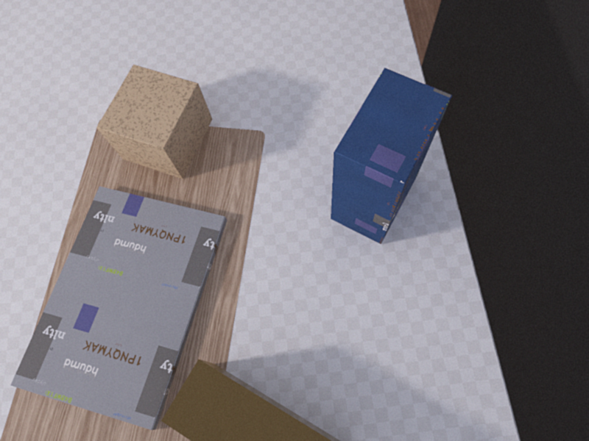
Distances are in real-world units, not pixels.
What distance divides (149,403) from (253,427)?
12.7 centimetres

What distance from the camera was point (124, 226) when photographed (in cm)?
53.9

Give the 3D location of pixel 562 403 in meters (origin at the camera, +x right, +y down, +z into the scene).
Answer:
(0.524, 0.358, 0.925)

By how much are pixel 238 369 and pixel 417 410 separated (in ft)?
0.603

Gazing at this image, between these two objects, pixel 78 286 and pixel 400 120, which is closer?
pixel 400 120

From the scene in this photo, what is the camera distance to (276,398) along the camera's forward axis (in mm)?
477

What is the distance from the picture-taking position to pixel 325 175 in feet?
1.839

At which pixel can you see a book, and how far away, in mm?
(122, 307), 506 mm

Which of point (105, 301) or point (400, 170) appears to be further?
point (105, 301)

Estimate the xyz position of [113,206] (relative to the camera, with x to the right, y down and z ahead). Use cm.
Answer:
(-21.0, -1.6, 54.8)

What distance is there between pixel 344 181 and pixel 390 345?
0.183 meters

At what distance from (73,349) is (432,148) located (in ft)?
1.506

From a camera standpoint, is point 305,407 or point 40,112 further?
point 40,112

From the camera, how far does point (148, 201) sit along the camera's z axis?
1.797 ft

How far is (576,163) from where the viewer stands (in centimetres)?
77.4

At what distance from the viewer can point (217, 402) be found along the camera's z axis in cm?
41.5

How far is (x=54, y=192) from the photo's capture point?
1.878ft

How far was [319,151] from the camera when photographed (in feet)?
1.877
